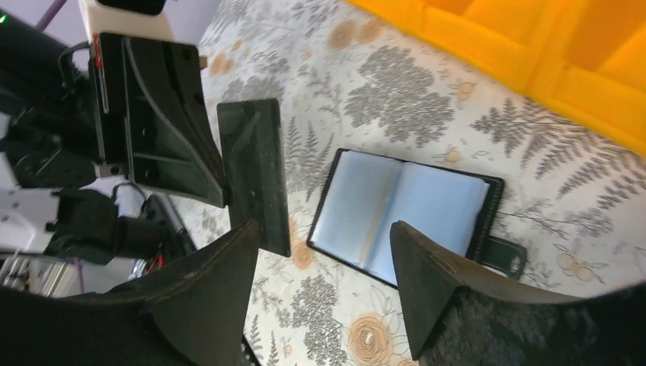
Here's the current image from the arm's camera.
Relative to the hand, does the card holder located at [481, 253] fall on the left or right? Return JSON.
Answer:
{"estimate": "right"}
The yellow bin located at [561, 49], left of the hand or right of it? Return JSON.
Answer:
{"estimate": "right"}
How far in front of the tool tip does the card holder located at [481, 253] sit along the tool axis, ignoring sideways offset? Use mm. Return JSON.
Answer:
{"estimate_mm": 30}
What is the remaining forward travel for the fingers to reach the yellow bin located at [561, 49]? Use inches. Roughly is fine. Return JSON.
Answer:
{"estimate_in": 4}
